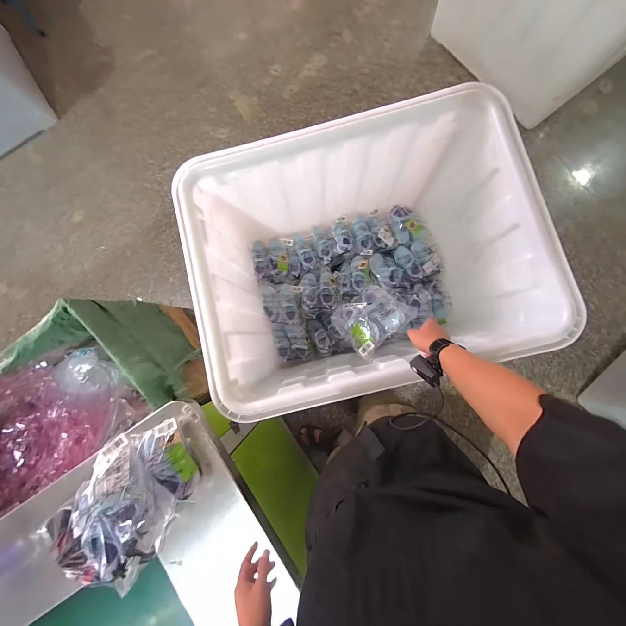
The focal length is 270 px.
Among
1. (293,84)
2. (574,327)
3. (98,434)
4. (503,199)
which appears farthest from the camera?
(293,84)

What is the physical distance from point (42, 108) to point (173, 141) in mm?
828

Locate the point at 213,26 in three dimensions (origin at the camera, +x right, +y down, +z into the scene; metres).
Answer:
(-0.609, -1.749, 1.633)

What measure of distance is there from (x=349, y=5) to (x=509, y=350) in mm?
2105

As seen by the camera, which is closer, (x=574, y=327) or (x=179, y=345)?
(x=574, y=327)

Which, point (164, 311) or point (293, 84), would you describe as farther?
point (293, 84)

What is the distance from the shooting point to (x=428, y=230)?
1.199 metres

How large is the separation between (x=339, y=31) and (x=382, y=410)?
204.6cm

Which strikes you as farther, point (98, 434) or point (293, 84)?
point (293, 84)

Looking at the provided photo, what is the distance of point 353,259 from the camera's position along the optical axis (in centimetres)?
121.0

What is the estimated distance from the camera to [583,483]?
221 millimetres

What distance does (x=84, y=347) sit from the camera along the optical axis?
101.1cm

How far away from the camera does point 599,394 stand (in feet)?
3.938

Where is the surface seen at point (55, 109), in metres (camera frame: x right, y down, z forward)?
(-1.562, -1.233, 1.620)

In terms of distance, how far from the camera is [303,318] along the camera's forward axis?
1.251 m

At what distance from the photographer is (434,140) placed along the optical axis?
2.937 feet

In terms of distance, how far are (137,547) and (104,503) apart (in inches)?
4.65

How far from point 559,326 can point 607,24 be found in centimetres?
108.5

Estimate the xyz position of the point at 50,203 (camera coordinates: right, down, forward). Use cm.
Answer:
(-152.0, -63.3, 154.6)

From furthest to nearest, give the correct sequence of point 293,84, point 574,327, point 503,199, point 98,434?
point 293,84, point 98,434, point 503,199, point 574,327

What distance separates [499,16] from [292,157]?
1237 millimetres

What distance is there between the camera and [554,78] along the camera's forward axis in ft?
3.620

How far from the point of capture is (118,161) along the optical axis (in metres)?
1.565
